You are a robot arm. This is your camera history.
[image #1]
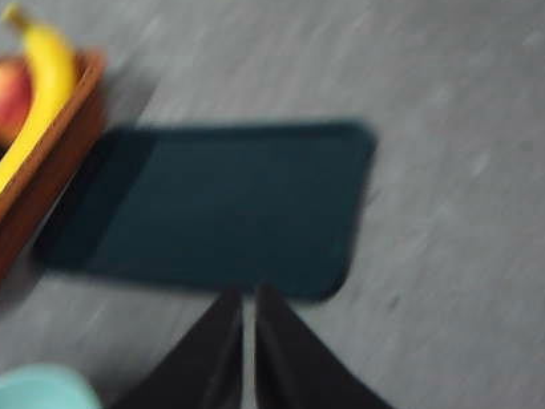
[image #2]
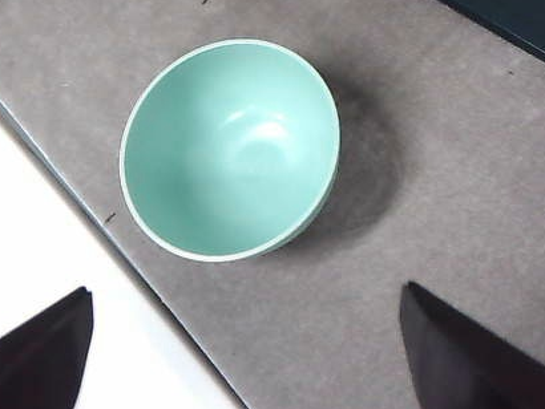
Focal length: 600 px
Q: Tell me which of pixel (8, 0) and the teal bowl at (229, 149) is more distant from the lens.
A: Out of pixel (8, 0) and the teal bowl at (229, 149), the one further from the camera is pixel (8, 0).
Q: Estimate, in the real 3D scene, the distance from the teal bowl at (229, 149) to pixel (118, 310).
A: Going straight from the teal bowl at (229, 149) to pixel (118, 310) covers 116 mm.
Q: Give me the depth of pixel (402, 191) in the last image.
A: Along the camera's viewing axis, pixel (402, 191) in the last image is 327 mm out.
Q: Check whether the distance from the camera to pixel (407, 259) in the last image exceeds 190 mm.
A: Yes
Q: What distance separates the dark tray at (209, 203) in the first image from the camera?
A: The z-distance from the camera to the dark tray at (209, 203) in the first image is 463 mm.
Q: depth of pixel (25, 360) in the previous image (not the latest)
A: The distance from the camera to pixel (25, 360) in the previous image (not the latest) is 432 mm.
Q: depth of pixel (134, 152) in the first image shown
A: Pixel (134, 152) in the first image shown lies at roughly 533 mm from the camera.
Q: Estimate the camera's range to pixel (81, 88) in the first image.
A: The photo places pixel (81, 88) in the first image at a depth of 517 mm.
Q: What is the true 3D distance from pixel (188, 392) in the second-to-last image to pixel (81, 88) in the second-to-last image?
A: Pixel (188, 392) in the second-to-last image and pixel (81, 88) in the second-to-last image are 480 mm apart.
